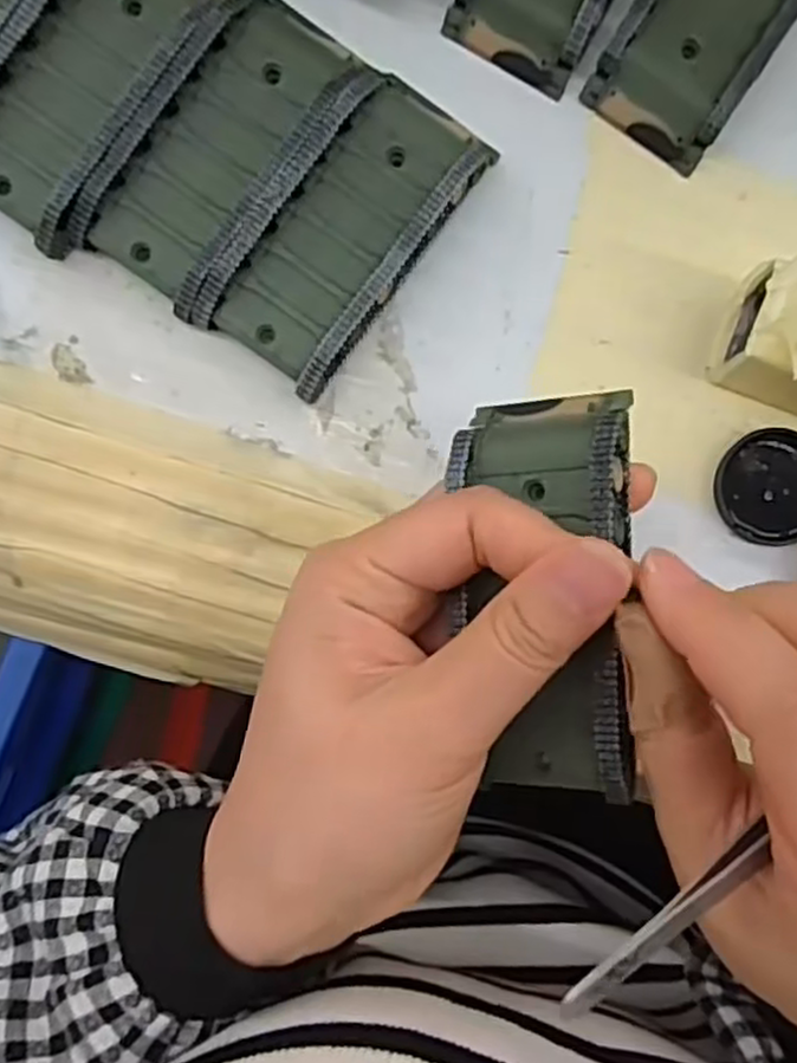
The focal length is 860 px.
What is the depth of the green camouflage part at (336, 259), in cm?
25.8
